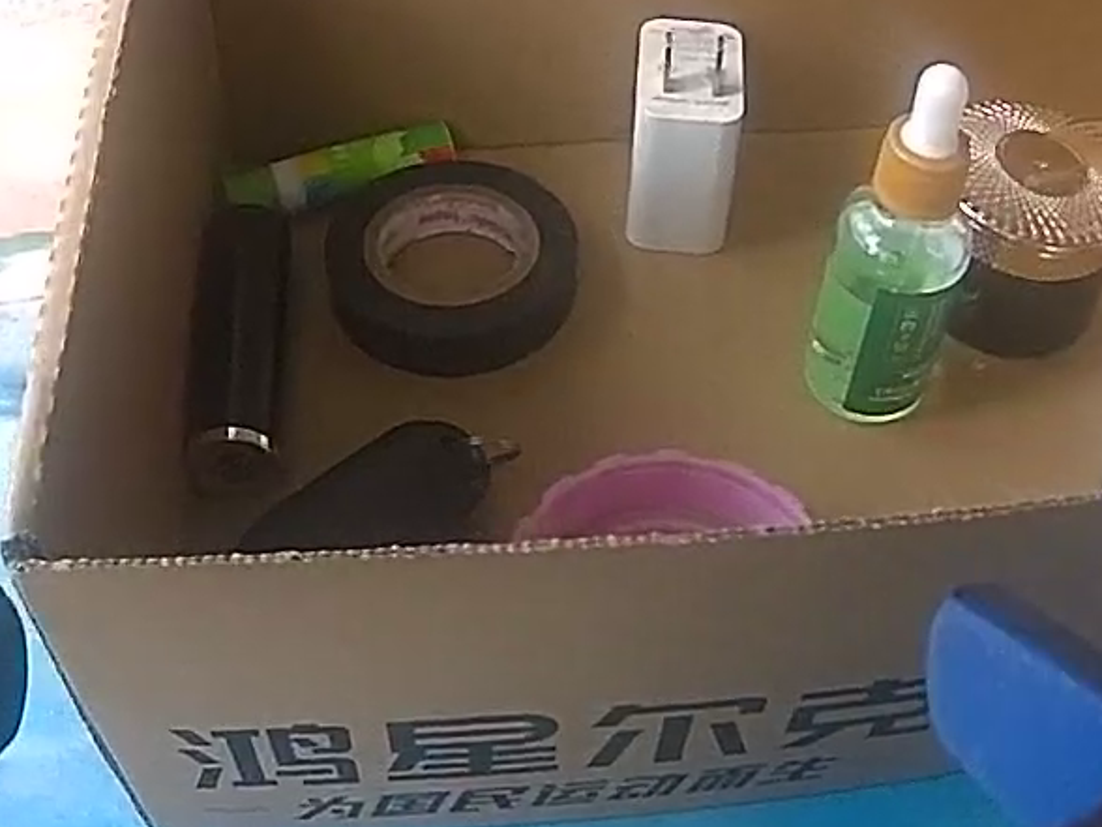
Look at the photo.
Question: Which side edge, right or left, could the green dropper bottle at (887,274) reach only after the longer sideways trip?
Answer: Left

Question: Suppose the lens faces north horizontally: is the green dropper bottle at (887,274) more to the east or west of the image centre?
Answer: East

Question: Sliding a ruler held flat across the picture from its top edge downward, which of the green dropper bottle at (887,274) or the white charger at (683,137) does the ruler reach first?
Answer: The white charger

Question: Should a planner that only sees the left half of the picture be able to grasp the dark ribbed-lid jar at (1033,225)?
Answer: No

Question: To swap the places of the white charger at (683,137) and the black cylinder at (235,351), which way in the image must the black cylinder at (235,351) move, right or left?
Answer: Right

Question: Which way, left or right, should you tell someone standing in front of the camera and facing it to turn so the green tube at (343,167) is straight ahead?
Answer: Right

